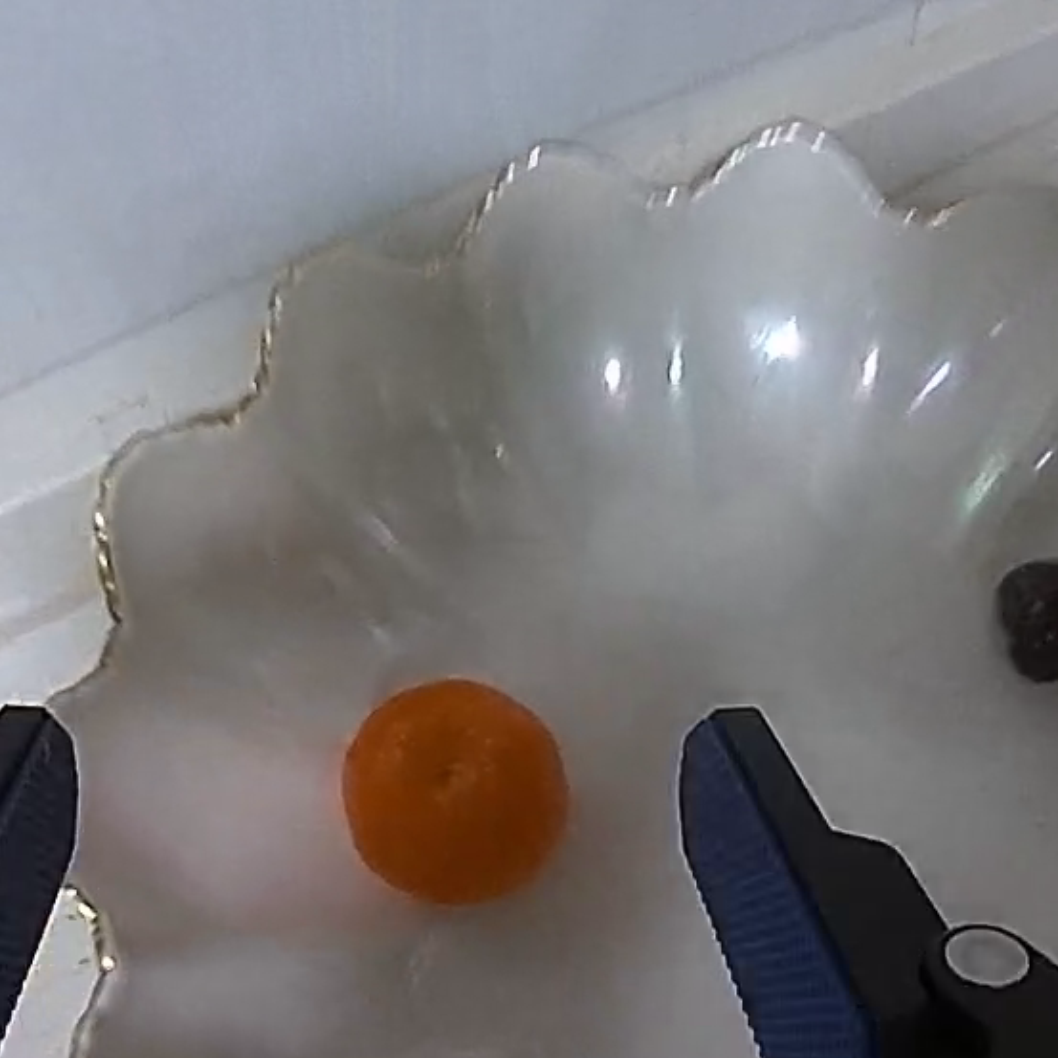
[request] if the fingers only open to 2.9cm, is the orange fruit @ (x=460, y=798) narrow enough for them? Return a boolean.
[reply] false
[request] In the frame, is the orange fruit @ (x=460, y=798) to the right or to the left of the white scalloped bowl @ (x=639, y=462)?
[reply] left
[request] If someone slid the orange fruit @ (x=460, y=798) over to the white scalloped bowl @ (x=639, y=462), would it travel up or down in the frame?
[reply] up
